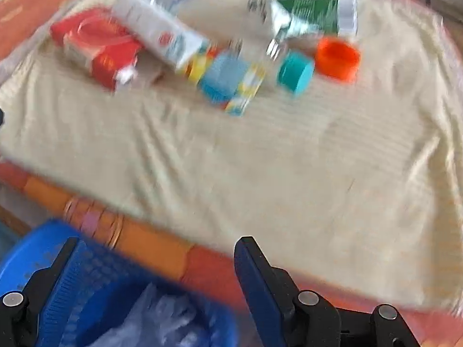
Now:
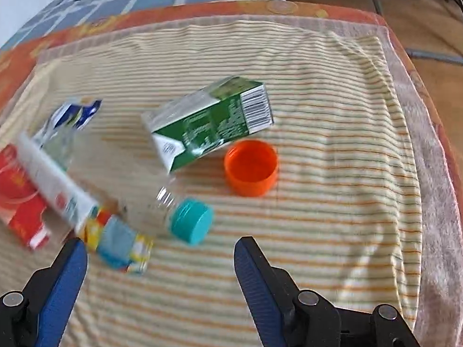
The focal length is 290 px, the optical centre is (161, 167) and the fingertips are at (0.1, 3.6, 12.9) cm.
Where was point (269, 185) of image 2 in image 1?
[351, 75]
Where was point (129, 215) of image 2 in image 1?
[242, 53]
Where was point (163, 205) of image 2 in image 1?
[269, 58]
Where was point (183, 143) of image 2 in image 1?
[291, 16]
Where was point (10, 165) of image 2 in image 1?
[100, 16]
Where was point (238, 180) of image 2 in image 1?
[327, 63]
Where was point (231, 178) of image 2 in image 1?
[322, 60]
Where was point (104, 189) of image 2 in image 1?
[216, 32]
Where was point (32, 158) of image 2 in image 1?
[134, 7]
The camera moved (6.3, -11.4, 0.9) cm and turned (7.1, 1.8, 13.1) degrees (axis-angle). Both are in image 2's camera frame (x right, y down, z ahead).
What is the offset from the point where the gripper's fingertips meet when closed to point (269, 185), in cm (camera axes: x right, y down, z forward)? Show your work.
Same point in image 1: (351, 75)
Lens distortion: too large to triangulate
Estimated depth ~ 23.1 cm
Right of the camera ~ 9.1 cm
Down from the camera ~ 1.6 cm
Offset = (right, down, depth) - fingertips = (9.1, 1.6, 23.1) - (0.1, 3.6, 12.9) = (9.0, -2.0, 10.2) cm
If I closed now, would that point be between the fingertips? no
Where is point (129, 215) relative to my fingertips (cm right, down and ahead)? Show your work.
Same point in image 1: (242, 53)
Lens distortion: too large to triangulate
Estimated depth ~ 22.2 cm
Right of the camera = (x - centre x) * depth / focal length = (129 - 161) * 22.2 / 290 = -2.4 cm
Down from the camera = (y - centre y) * depth / focal length = (215 - 167) * 22.2 / 290 = 3.7 cm
Offset = (right, down, depth) - fingertips = (-2.4, 3.7, 22.2) - (0.1, 3.6, 12.9) = (-2.5, 0.1, 9.3) cm
If I closed now, would that point be between the fingertips? no
